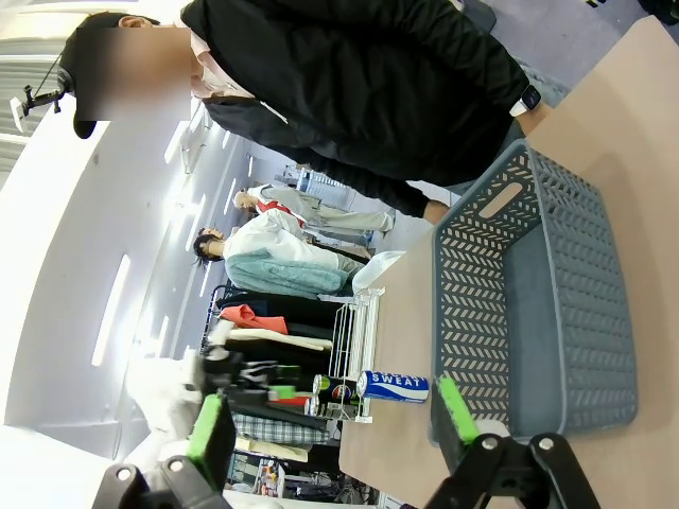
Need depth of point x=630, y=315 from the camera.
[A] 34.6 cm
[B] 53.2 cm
A
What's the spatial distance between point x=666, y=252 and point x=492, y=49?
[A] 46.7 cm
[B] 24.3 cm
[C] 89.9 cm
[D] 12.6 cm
A
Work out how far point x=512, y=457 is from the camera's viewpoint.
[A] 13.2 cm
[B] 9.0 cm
B
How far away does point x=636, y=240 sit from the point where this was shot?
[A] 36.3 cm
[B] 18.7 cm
A
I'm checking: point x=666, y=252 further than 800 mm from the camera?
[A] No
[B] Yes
A
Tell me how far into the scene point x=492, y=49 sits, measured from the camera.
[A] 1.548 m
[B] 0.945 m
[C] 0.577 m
C
